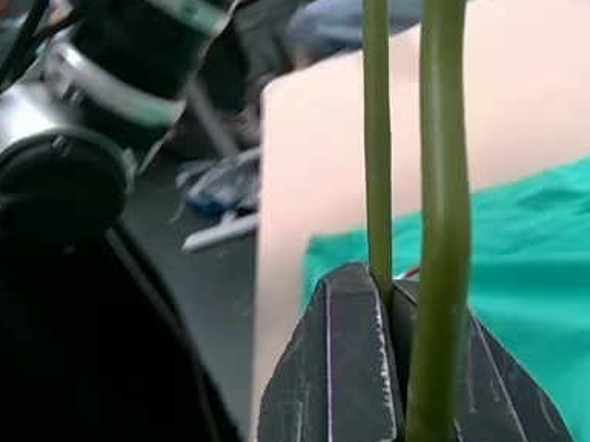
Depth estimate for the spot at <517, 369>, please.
0.066 meters
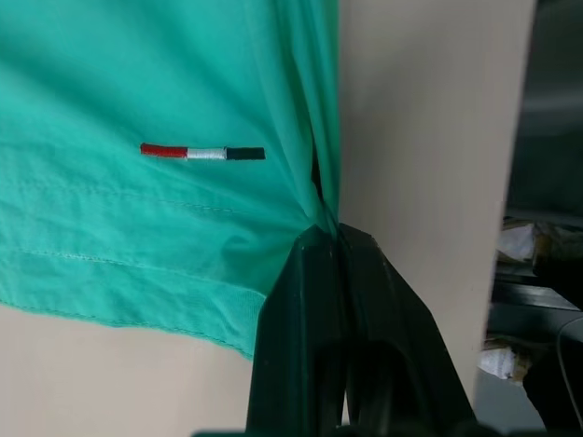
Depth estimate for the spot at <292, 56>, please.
0.084 meters
